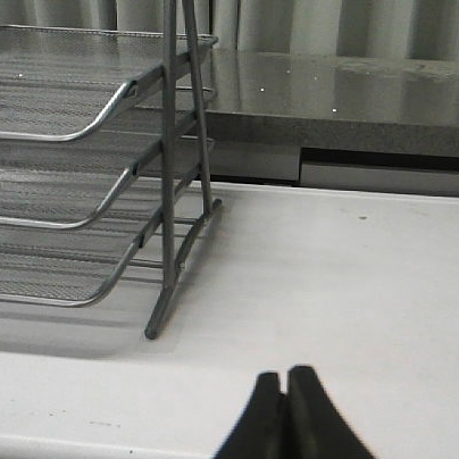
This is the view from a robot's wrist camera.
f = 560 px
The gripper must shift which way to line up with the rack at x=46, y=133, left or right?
Left.
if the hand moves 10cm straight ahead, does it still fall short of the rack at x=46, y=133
Yep.
